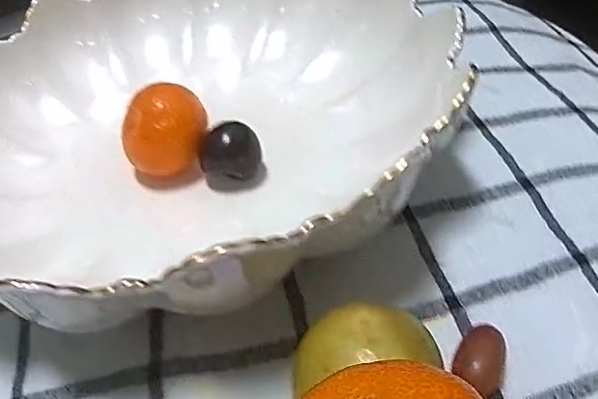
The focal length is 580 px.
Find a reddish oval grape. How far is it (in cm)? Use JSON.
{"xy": [478, 359], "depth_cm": 19.3}
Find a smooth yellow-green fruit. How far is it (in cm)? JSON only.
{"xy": [361, 341], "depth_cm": 16.4}
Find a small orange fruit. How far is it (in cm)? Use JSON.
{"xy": [165, 129], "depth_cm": 24.2}
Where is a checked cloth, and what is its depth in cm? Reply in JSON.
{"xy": [577, 215], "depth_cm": 25.6}
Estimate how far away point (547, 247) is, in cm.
24.4
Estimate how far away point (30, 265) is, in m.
0.221
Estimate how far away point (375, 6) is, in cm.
30.2
